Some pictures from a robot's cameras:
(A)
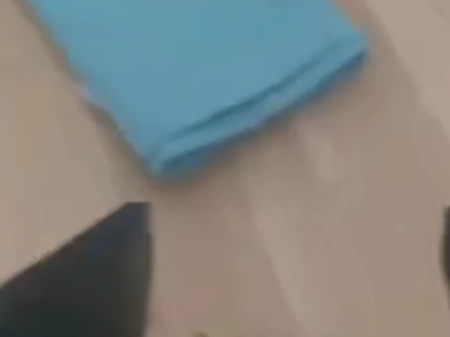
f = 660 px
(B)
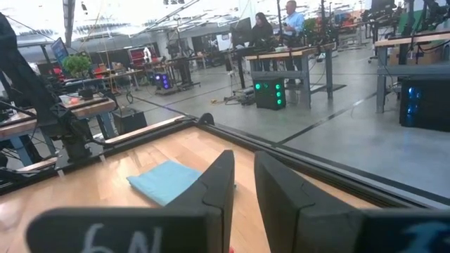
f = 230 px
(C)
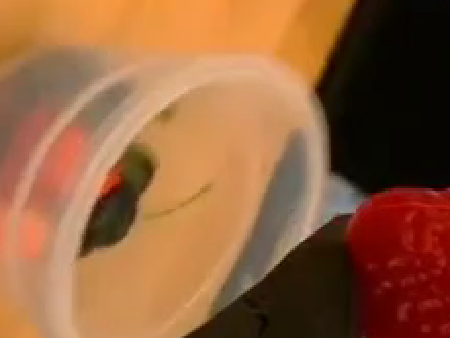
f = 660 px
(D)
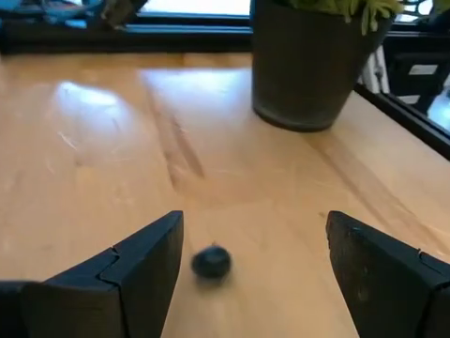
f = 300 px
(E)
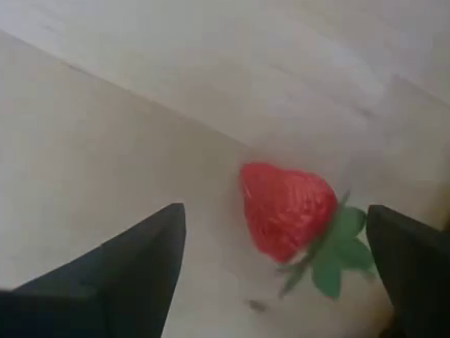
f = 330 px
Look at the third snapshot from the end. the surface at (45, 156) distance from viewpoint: 18.7 cm.
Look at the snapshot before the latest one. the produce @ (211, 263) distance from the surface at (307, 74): 12.5 cm.
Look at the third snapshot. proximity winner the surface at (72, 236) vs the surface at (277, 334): The surface at (277, 334).
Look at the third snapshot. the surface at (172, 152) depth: 30.8 cm.
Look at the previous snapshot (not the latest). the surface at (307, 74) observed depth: 18.1 cm.
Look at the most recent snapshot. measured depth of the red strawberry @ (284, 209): 9.7 cm.
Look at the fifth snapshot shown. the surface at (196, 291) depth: 13.0 cm.
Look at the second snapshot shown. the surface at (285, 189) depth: 6.8 cm.
